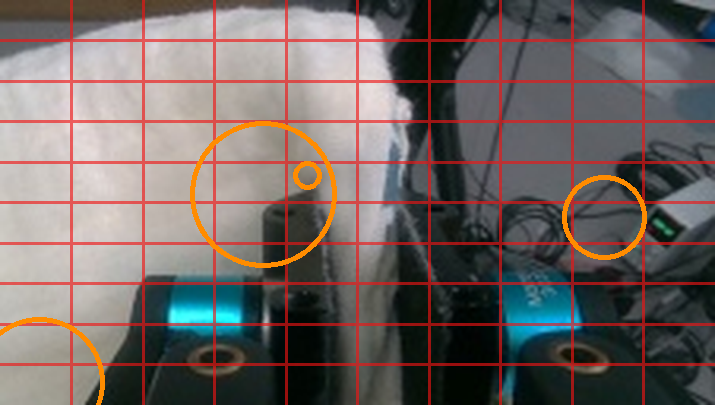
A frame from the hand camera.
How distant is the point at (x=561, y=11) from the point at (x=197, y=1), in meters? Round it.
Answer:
approx. 1.2 m
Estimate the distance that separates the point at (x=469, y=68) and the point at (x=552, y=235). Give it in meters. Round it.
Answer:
approx. 0.7 m
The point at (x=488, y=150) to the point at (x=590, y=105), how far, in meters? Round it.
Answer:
approx. 0.4 m
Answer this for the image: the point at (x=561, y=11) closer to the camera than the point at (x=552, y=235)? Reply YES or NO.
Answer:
NO
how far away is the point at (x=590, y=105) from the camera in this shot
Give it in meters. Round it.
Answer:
approx. 2.0 m
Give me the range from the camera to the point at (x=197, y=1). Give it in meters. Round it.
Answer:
approx. 1.8 m
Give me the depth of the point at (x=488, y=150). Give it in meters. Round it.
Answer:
approx. 1.7 m
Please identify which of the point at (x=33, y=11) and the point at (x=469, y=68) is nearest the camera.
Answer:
the point at (x=33, y=11)
